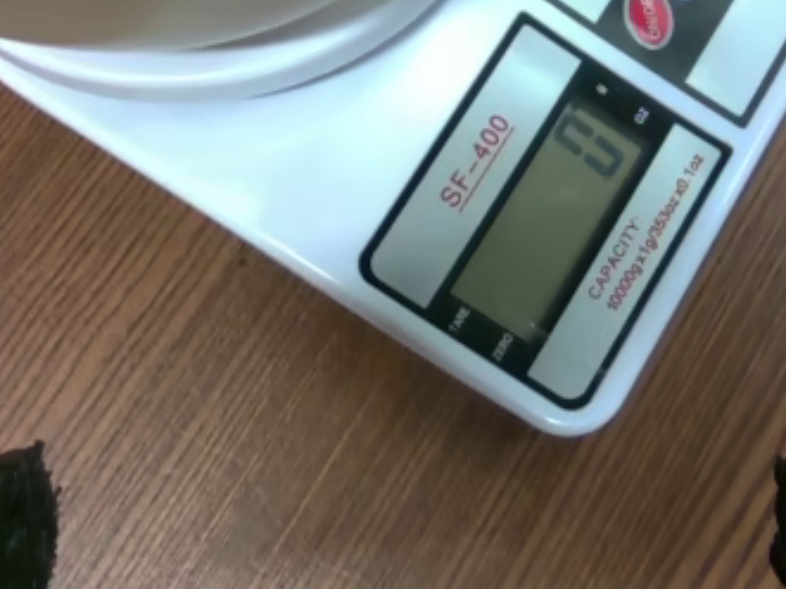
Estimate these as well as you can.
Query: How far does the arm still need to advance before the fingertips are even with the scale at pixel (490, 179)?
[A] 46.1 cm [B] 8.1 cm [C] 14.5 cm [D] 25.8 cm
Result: [B] 8.1 cm
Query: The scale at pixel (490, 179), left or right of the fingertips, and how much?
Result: 1.3 cm right.
